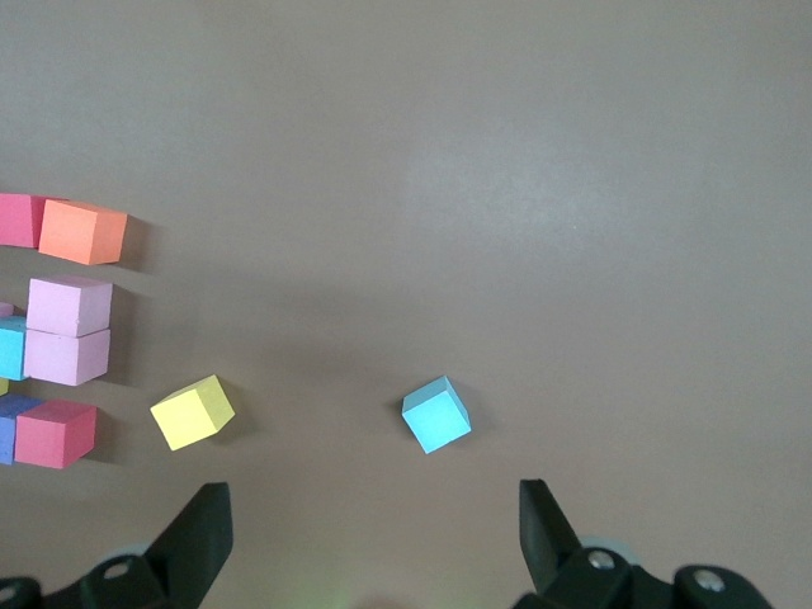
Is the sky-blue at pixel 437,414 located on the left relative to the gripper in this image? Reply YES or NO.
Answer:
NO
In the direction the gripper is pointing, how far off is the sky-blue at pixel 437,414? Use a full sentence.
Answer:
Looking down the gripper's axis, the fingertips are behind the sky-blue at pixel 437,414 by 40.1 cm.
